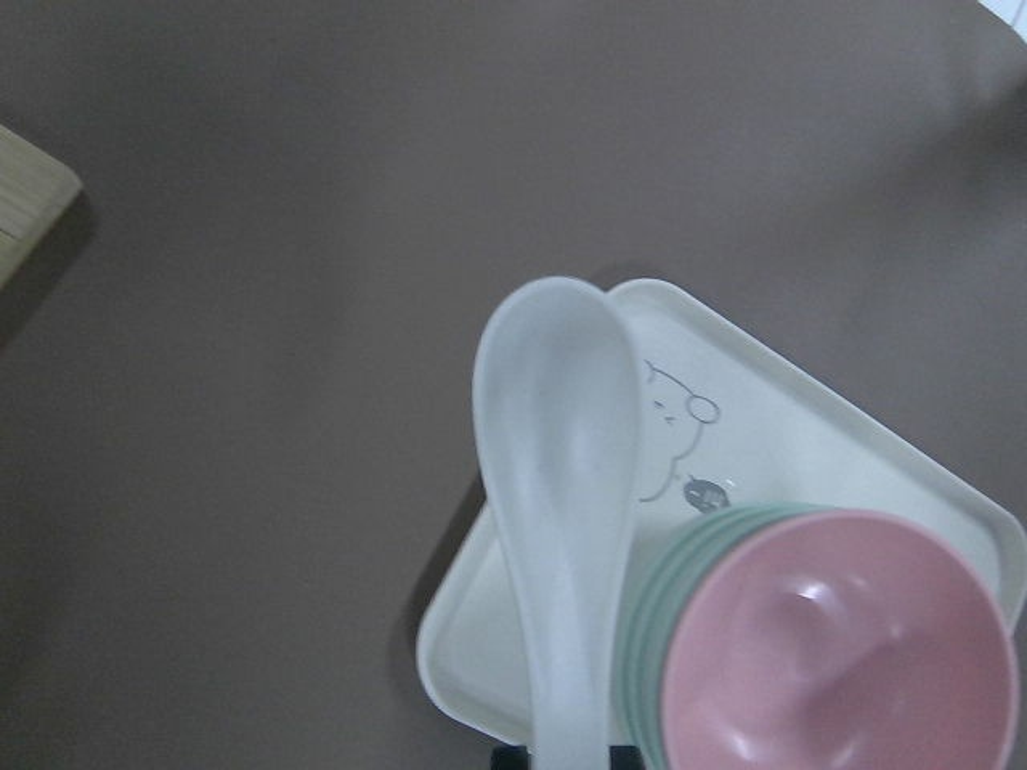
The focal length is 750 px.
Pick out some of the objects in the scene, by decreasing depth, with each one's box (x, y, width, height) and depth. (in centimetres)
- white tray: [417, 279, 610, 465]; 37.6 cm
- pink bowl: [661, 510, 358, 260]; 32.1 cm
- green bowl: [615, 504, 208, 266]; 28.4 cm
- wooden block: [0, 127, 82, 160]; 28.1 cm

